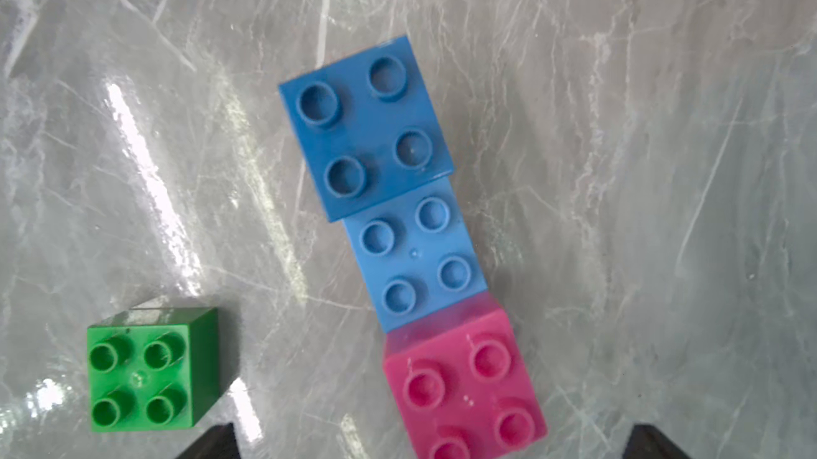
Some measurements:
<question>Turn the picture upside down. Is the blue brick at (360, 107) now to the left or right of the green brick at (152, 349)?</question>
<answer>left</answer>
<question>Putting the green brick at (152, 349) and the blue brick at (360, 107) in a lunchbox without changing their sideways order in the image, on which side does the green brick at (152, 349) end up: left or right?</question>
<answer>left</answer>
